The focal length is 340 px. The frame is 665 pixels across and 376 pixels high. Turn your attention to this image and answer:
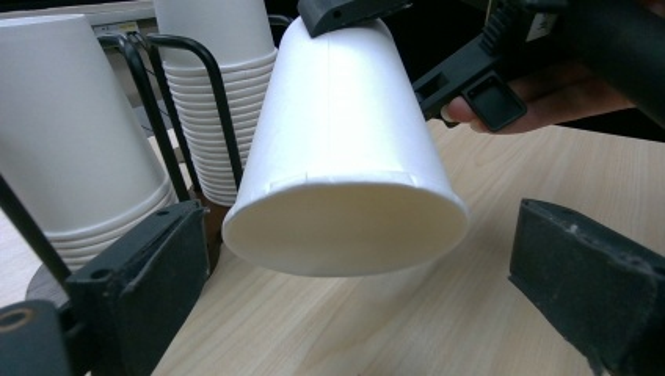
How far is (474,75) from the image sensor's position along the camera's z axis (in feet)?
0.53

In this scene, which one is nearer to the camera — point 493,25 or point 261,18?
point 493,25

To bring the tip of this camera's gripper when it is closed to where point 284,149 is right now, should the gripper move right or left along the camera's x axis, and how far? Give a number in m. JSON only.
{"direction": "left", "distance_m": 0.023}

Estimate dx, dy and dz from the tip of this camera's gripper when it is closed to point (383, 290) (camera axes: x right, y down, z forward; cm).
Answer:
(1.9, 5.1, 8.0)

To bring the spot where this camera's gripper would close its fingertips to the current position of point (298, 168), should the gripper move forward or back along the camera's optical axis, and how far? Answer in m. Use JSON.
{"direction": "back", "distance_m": 0.028}

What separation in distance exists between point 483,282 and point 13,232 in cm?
33.5

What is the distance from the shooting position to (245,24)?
0.640ft

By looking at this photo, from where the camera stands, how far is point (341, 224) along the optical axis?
10.1 centimetres

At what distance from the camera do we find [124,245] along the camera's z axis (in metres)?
0.07

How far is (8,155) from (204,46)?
9.9 centimetres

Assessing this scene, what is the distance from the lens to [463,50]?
0.17 m

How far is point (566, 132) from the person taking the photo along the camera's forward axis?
13.68 inches

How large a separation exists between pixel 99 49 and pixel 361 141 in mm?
143

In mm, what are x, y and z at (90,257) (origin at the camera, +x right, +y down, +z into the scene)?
(-121, 35, 169)

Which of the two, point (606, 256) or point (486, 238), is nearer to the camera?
point (606, 256)

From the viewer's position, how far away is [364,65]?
0.11 metres

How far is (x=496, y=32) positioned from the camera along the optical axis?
0.511ft

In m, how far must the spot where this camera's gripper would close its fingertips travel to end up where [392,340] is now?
0.09

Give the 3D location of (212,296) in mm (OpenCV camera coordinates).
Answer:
(-69, 62, 195)

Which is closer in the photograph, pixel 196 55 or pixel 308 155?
pixel 308 155

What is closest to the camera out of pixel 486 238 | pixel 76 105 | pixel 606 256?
pixel 606 256

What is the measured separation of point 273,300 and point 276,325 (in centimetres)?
1.7

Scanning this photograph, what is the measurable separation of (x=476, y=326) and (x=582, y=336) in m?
0.11

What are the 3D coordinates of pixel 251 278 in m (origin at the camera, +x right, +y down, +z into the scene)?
(-0.049, 0.054, 0.206)

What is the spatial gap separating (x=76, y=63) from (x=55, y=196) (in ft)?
0.20

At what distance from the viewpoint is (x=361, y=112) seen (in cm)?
9.8

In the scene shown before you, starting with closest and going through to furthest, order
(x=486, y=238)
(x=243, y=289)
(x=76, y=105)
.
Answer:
1. (x=76, y=105)
2. (x=243, y=289)
3. (x=486, y=238)
